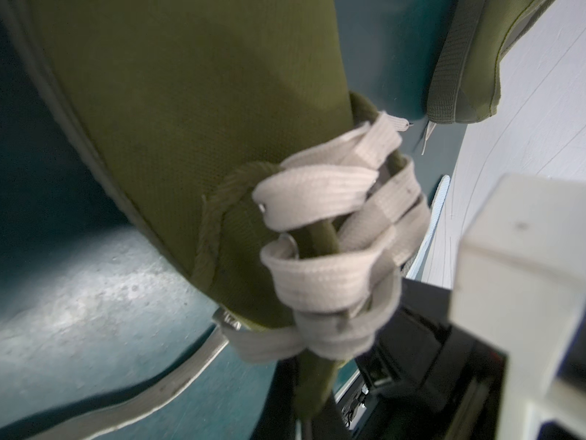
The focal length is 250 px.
<question>Is the surface at [207, 190] at less than 10 centimeters from the camera?</question>
<answer>yes</answer>
<question>Camera distance of the surface at [436, 185] in centimetres?</question>
<answer>42.9 centimeters</answer>
<question>Seen from the camera, which is farther off, the surface at [76, 360] or the surface at [51, 105]?</question>
<answer>the surface at [76, 360]</answer>
<question>How much farther into the scene does the surface at [507, 87] lie than the surface at [39, 318] in centimetres?</question>
<answer>38.5 centimeters</answer>
<question>distance from camera to the surface at [93, 377] in centimetres?</question>
<answer>10.4 centimeters</answer>
